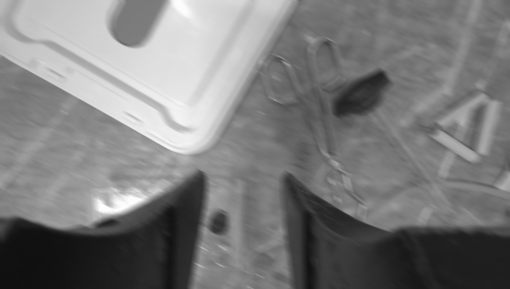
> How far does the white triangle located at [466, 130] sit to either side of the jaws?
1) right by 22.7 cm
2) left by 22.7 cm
1
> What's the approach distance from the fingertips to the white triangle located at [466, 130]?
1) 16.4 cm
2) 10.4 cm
2
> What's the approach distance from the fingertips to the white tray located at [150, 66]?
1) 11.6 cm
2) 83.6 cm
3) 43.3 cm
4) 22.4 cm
1
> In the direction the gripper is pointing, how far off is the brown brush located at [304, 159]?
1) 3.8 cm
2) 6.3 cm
2
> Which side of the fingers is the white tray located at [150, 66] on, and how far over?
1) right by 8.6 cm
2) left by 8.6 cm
2
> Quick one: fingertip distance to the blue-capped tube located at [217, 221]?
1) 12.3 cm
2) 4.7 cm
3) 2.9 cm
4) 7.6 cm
2
